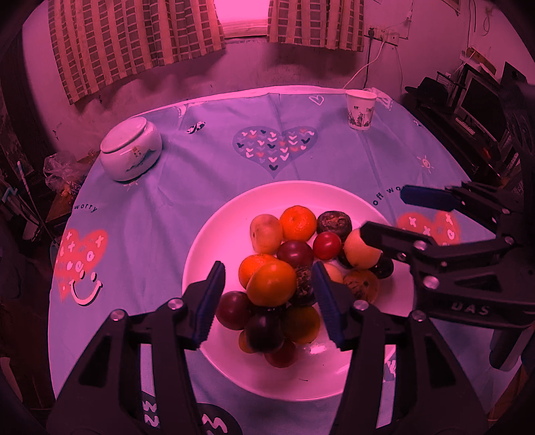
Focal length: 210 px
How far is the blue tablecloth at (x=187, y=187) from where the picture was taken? 309 millimetres
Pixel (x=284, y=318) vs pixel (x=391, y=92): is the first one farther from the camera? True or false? False
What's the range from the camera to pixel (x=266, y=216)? 221 millimetres
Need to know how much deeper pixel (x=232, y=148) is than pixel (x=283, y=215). 128 millimetres
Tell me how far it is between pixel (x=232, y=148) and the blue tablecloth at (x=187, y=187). 115 millimetres
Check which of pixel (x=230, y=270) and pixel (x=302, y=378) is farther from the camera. Pixel (x=230, y=270)
